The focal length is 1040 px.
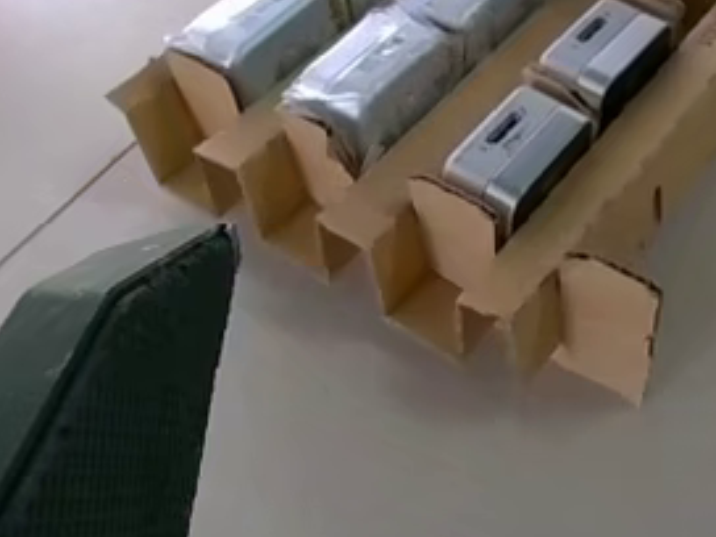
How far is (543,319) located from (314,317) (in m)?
0.065

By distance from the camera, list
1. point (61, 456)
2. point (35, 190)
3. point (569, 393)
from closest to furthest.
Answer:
1. point (61, 456)
2. point (569, 393)
3. point (35, 190)

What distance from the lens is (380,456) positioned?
0.256m

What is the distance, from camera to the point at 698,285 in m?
0.279

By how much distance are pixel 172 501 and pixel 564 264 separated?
17.3cm

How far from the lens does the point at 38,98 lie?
13.77 inches

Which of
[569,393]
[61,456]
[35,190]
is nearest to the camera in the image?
[61,456]

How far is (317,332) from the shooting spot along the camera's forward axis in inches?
11.08

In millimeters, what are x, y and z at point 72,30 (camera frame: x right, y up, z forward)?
(-99, 84, 372)

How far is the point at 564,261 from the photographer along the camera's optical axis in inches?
9.71

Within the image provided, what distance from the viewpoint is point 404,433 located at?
259 millimetres

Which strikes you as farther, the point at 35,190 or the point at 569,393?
the point at 35,190

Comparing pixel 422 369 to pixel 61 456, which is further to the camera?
pixel 422 369

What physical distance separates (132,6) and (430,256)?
0.166m

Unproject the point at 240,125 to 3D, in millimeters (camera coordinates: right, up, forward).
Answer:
(-32, 40, 292)

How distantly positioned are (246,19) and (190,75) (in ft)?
0.073

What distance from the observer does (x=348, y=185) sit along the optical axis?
0.282 m

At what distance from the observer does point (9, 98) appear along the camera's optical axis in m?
0.351

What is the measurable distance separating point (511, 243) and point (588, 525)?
0.227 ft

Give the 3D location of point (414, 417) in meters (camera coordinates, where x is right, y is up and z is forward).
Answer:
(0.015, -0.037, 0.262)

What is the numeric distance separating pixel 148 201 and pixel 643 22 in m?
0.154

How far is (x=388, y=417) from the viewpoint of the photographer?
10.34 inches

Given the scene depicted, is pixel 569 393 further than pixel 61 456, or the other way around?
pixel 569 393
